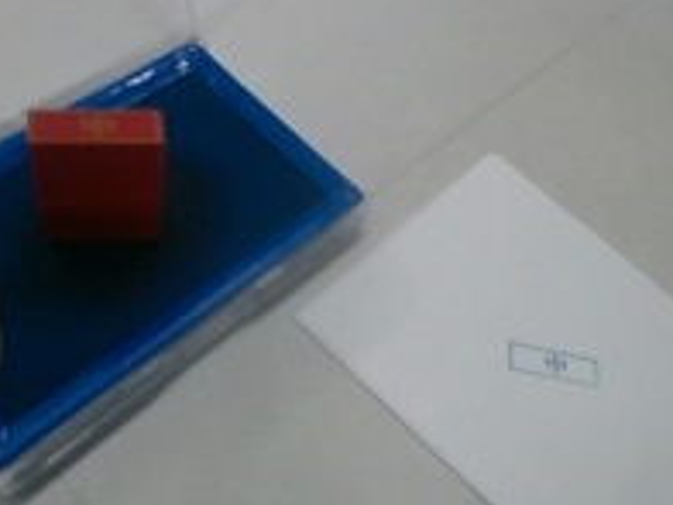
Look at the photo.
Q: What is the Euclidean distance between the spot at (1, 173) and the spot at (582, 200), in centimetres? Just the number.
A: 20.0
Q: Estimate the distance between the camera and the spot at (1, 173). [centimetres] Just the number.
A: 21.6
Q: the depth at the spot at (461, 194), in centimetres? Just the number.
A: 27.0
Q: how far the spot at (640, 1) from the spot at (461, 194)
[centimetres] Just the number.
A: 16.6
